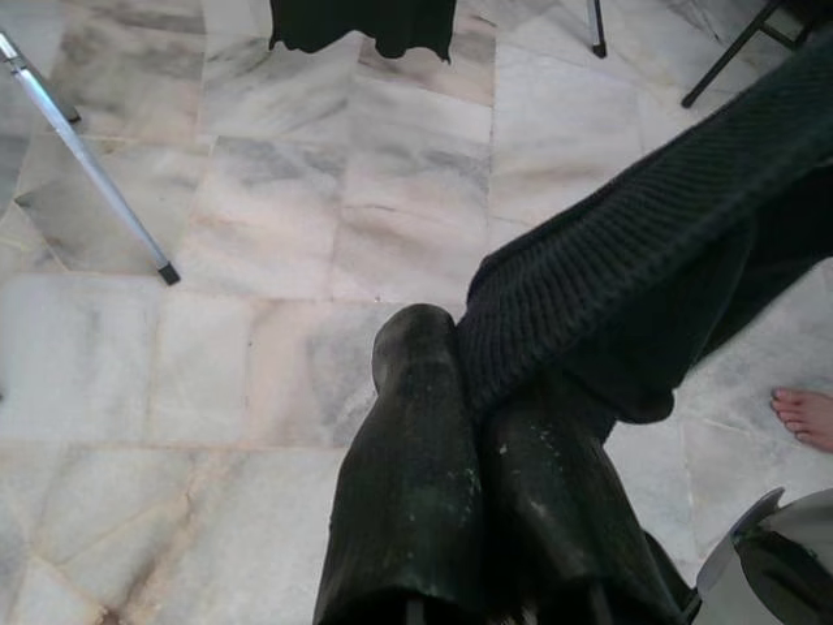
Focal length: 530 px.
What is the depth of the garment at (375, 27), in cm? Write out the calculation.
Physical size ≈ 31.9 cm
Opposite edges: (274, 25), (451, 30)
Size in the image = sqrt((451 - 274)^2 + (30 - 25)^2) = 177 px
Distance = focal length * physical size / size in the image = 530 * 31.9 / 177 = 95.5 cm
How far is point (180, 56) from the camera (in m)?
1.070
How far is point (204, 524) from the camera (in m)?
0.702
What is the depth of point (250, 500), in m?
0.721
